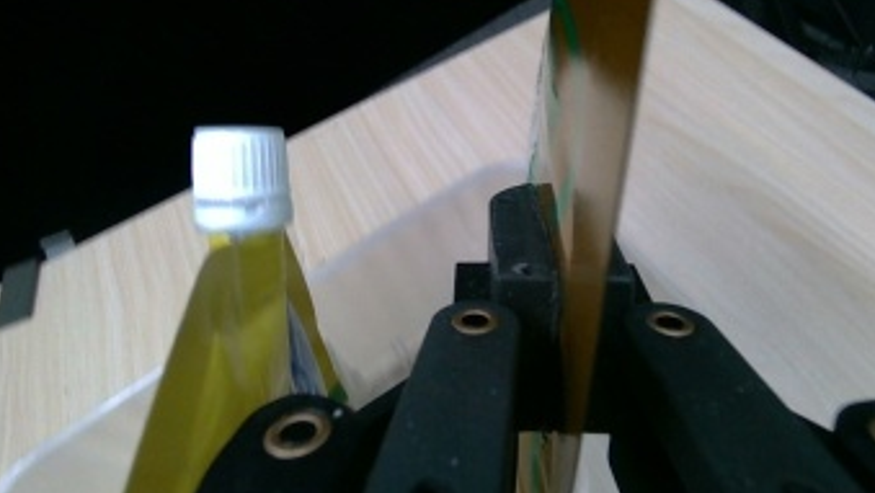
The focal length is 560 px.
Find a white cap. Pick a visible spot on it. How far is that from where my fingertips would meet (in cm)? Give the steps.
Where the fingertips would meet: at (526, 221), depth: about 11.2 cm
White cap: at (238, 161), depth: about 11.7 cm
Forward = object depth - fingertip depth = 11.7 - 11.2 = 0.5 cm
Right of the fingertips: about -6.0 cm
Down from the fingertips: about -1.2 cm
Total distance = sqrt(forward^2 + right^2 + down^2) = sqrt(0.5^2 + (-6.0)^2 + (-1.2)^2) = 6.1 cm
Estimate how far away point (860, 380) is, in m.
0.254
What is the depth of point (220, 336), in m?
0.081
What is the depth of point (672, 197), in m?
0.326
